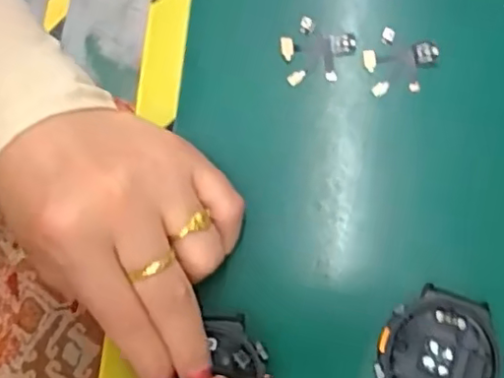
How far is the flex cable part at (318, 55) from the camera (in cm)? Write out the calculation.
Edge pixels: (278, 49), (356, 49)
True span ≈ 3.7 cm
Span in the image = 356 - 278 = 78 px
Focal length ≈ 590 px
Depth = focal length · true span / span in the image = 590 · 3.7 / 78 = 28.0 cm
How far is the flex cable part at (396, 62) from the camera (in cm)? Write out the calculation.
Edge pixels: (361, 57), (439, 57)
True span ≈ 3.7 cm
Span in the image = 439 - 361 = 78 px
Depth = focal length · true span / span in the image = 590 · 3.7 / 78 = 28.0 cm
